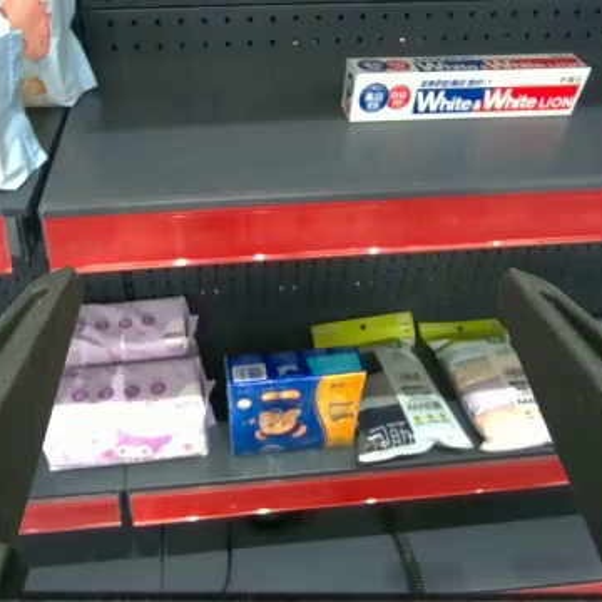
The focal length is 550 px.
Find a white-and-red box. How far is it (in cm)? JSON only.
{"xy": [469, 87], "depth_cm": 48.7}
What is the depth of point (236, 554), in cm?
104.9
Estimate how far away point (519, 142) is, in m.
0.47
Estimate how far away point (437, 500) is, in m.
1.11
